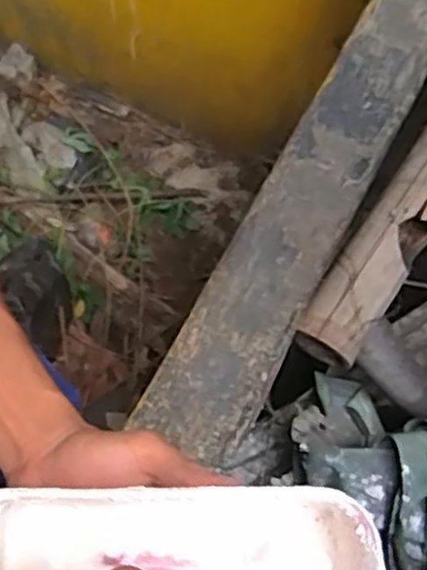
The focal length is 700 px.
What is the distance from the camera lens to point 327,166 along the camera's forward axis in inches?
28.58

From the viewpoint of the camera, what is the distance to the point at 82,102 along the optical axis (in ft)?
5.281

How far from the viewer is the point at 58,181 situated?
1.448m

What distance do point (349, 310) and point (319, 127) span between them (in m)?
0.193

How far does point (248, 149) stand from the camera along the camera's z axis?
4.997ft

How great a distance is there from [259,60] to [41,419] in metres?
1.024

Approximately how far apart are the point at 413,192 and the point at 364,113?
0.382 ft

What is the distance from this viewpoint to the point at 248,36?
1.242 m

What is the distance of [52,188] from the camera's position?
1.455 m

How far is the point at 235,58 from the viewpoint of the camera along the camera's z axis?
1305mm

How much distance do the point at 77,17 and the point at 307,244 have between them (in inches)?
37.28

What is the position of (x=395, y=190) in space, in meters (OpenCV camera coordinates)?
(0.197, -0.104, 0.819)

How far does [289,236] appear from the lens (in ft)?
2.268

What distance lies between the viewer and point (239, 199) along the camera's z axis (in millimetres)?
1542

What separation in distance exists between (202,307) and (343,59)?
318mm

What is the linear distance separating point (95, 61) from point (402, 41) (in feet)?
3.101

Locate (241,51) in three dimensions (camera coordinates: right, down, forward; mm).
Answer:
(44, -418, 1282)

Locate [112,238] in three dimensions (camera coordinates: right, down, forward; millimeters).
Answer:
(-216, -98, 1452)
